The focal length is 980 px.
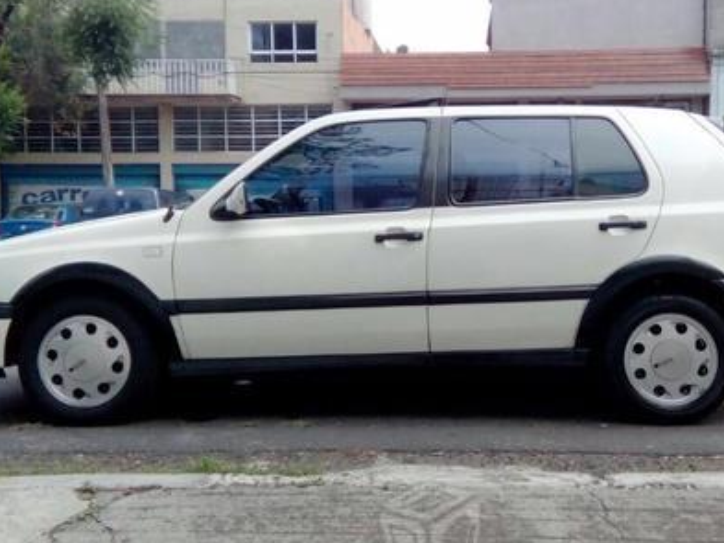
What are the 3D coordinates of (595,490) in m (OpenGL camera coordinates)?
(0.96, -0.90, -3.96)

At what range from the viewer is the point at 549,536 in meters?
3.57

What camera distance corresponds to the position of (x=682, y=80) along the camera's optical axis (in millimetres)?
27327

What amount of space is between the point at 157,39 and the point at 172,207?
2464 centimetres

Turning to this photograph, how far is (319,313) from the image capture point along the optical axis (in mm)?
5121

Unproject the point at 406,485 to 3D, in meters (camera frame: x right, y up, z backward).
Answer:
(0.19, -0.89, -4.08)

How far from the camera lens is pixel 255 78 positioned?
29807mm

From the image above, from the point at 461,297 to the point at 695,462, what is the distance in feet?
4.65

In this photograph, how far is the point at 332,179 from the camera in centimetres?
524

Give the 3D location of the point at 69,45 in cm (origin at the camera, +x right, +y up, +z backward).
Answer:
(-767, 596, -2617)

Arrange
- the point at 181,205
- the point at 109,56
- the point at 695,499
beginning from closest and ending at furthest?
the point at 695,499 < the point at 181,205 < the point at 109,56

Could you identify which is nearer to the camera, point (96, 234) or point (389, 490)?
point (389, 490)

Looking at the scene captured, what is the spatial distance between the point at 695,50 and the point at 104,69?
657 inches

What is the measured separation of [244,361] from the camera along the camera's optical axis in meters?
5.24

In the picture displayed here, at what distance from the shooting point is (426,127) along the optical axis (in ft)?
17.3

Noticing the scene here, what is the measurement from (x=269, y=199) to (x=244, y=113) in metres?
25.6

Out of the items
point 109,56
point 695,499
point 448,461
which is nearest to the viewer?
point 695,499

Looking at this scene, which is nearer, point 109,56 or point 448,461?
point 448,461

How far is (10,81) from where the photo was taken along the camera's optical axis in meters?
28.4

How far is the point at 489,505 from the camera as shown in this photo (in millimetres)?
3838

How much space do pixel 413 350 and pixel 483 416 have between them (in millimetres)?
595

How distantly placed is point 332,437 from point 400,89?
956 inches

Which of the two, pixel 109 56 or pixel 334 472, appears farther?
pixel 109 56
